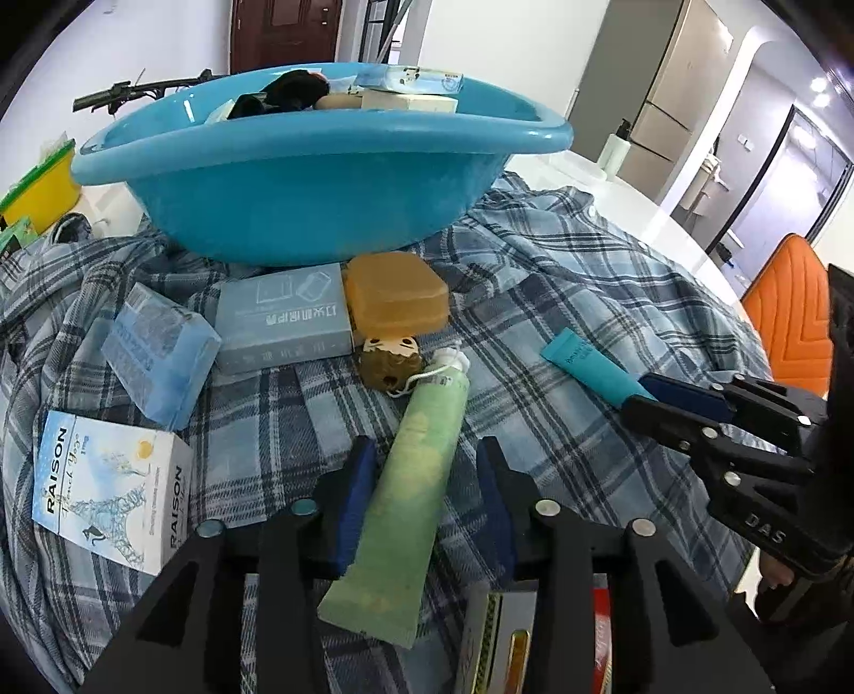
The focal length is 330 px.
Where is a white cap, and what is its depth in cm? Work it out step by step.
Position in the image: (449, 355)
Edge pixels: (433, 354), (470, 363)
Apparent span = √((470 - 433)² + (363 - 354)²) = 38 px
True span ≈ 1.7 cm
Distance = focal length · true span / apparent span = 330 · 1.7 / 38 = 14.8 cm
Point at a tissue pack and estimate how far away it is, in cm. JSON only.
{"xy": [289, 316], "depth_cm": 13.5}
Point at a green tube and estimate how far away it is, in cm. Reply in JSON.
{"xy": [374, 601], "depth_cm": 7.7}
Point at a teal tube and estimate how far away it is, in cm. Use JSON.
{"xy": [570, 353], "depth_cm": 16.5}
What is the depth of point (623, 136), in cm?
36.5
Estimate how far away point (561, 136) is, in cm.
12.2
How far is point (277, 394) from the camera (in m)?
0.135
